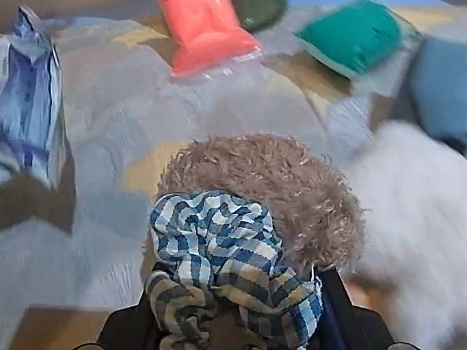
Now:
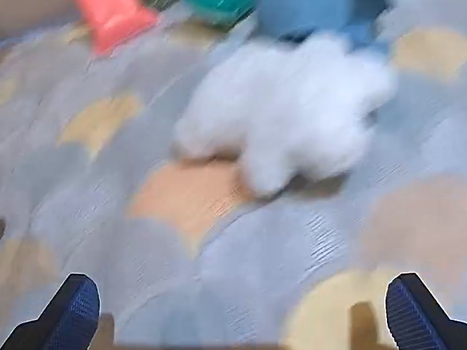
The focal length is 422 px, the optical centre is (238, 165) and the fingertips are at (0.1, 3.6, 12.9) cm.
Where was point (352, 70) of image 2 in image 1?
out of view
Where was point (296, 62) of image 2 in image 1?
out of view
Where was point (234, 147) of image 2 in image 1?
[392, 280]
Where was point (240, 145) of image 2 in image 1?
[399, 282]
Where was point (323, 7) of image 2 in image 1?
out of view
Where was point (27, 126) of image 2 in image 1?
[76, 148]
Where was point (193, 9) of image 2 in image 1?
[309, 49]
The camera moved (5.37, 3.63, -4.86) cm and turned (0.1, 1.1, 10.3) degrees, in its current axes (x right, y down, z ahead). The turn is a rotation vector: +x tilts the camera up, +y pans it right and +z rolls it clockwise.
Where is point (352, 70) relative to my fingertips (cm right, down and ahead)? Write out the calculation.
In image 1: out of view, so can't triangulate
Depth ≈ 16.2 cm
Right of the camera ≈ 4.6 cm
Down from the camera ≈ -3.8 cm
From the fingertips = (right, down, depth) - fingertips = (4.6, -3.8, 16.2) - (0.1, 3.6, 12.9) = (4.5, -7.4, 3.3) cm
Between the fingers? no
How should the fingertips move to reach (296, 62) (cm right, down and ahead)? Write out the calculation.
In image 1: out of view, so can't triangulate
Depth ≈ 17.0 cm
Right of the camera ≈ 2.4 cm
Down from the camera ≈ -4.3 cm
From the fingertips = (right, down, depth) - fingertips = (2.4, -4.3, 17.0) - (0.1, 3.6, 12.9) = (2.3, -7.9, 4.1) cm
Between the fingers? no
